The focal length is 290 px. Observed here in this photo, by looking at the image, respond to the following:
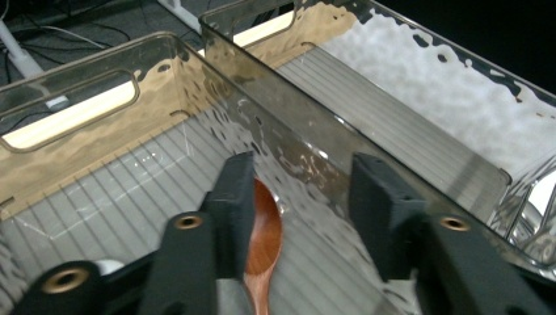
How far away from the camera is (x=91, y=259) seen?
0.576 ft

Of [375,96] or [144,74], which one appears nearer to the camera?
[144,74]

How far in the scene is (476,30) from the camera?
0.371 meters

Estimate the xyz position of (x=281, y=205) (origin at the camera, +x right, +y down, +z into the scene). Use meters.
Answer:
(0.002, 0.035, 0.212)

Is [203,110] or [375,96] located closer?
[203,110]

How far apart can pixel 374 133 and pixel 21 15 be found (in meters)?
1.798

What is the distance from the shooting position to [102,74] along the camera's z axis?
0.184 m

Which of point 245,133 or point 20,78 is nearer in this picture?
point 245,133

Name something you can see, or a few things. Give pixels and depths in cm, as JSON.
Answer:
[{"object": "brown wooden spoon", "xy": [264, 238], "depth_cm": 17.9}]

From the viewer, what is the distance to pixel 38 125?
0.595 feet

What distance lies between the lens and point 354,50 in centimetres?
30.7

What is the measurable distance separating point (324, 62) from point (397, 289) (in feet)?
0.791

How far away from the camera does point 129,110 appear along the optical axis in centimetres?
21.6

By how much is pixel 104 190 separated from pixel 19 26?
1633mm

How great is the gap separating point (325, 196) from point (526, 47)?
0.364 m

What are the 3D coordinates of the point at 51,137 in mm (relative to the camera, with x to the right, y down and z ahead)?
(-151, -14, 188)

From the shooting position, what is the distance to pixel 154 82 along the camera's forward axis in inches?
8.51

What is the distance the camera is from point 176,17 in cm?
147.7
